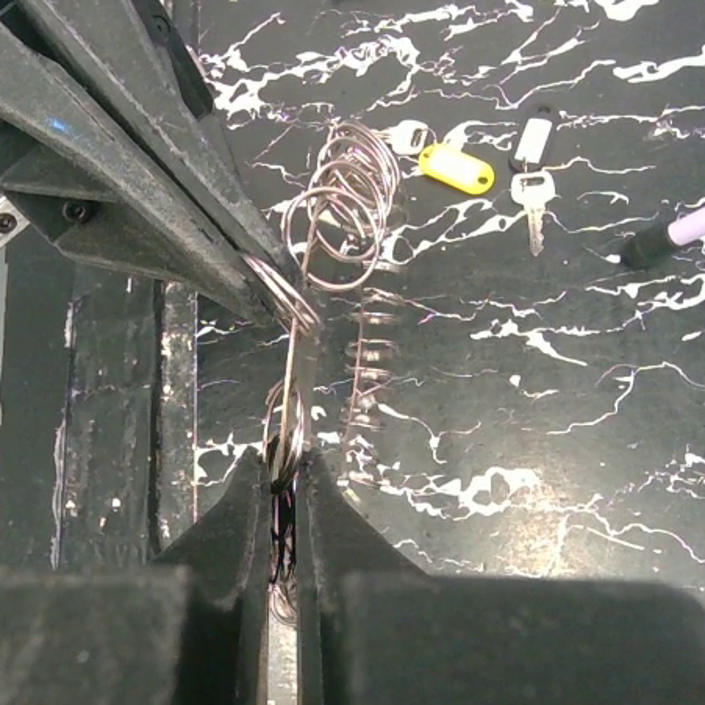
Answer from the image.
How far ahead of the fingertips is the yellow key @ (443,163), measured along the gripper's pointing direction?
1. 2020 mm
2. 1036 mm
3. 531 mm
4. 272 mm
4
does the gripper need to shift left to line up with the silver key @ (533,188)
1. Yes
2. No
2
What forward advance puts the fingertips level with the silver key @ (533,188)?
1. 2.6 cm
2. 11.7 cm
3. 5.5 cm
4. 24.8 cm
4
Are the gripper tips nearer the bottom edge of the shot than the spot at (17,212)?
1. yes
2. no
1
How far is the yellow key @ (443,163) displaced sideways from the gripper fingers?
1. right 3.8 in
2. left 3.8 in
1
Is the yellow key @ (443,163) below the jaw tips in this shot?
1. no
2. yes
1
